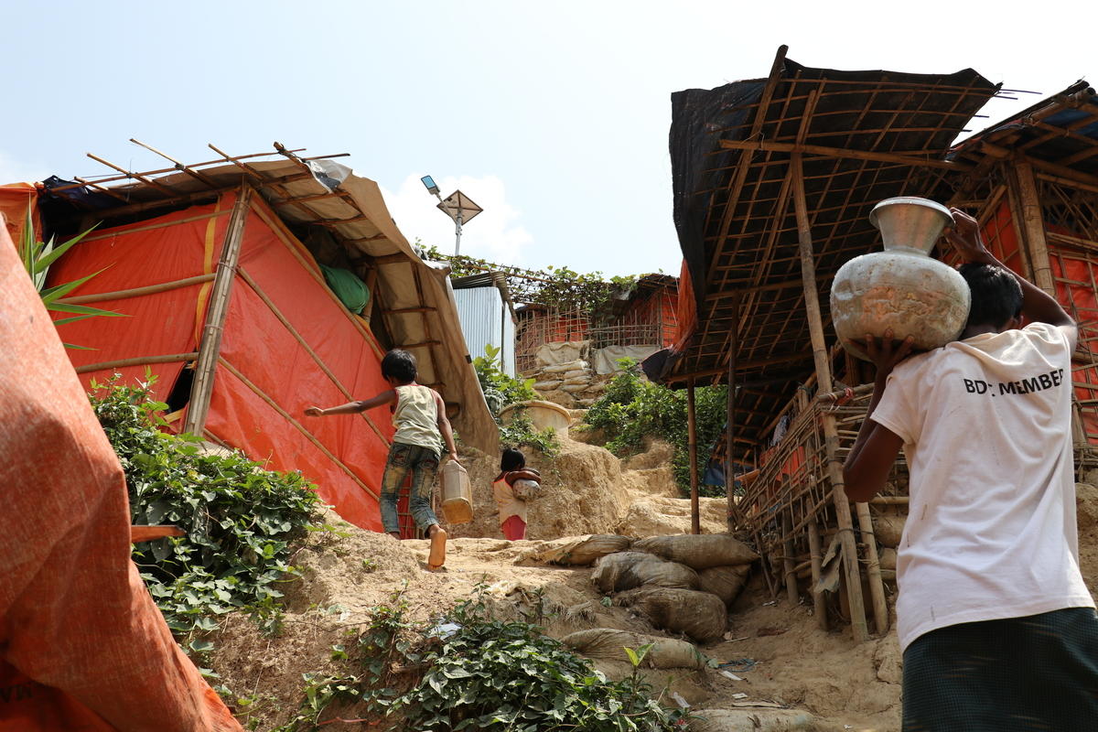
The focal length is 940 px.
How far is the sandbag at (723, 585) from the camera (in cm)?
633.6
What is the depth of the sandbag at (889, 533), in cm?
526.2
